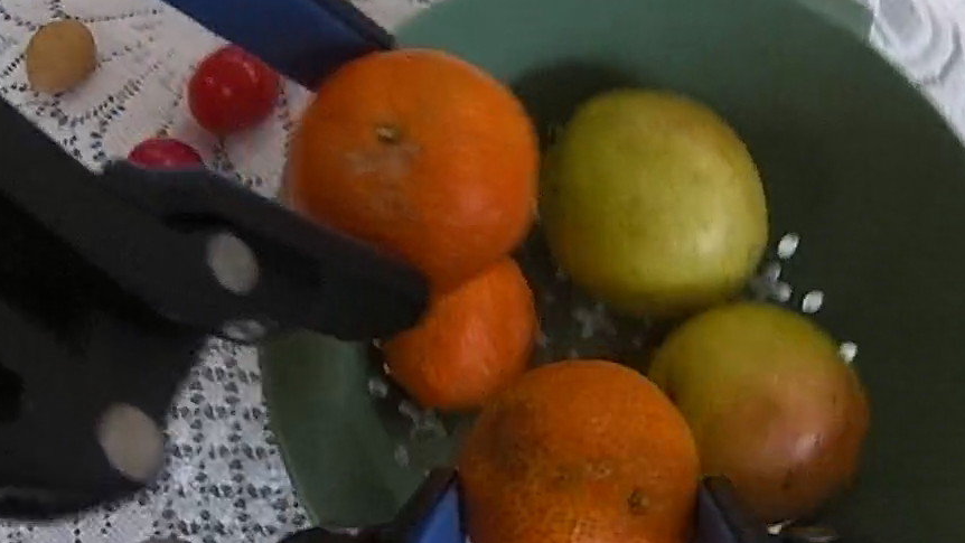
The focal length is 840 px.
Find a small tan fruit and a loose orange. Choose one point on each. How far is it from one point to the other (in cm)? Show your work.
Small tan fruit: pixel (59, 56), depth ≈ 24.6 cm
Loose orange: pixel (466, 339), depth ≈ 21.7 cm
Gap across the image ≈ 18.1 cm
Depth gap = 24.6 - 21.7 = 2.9 cm
Straight-line distance = √(gap across the image² + depth gap²) = √(18.1² + 2.9²) = 18.3 cm
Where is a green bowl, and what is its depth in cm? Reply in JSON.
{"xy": [953, 200], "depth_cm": 22.2}
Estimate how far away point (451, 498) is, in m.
0.132
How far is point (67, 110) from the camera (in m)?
0.259
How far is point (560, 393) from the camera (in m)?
0.141
